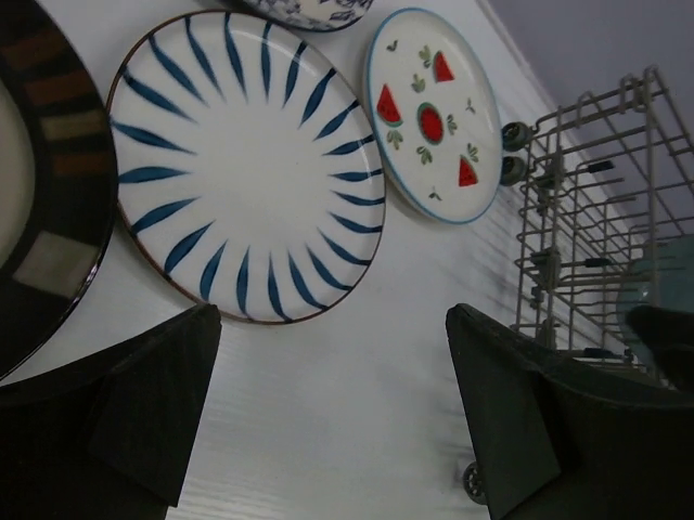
Q1. is it lined up with the striped plate @ (244,179) within 50 mm or not
A1. no

Q2. Suppose you drive the end effector forward by 91 mm. Would you still come up short of the striped plate @ (244,179)?
A2. yes

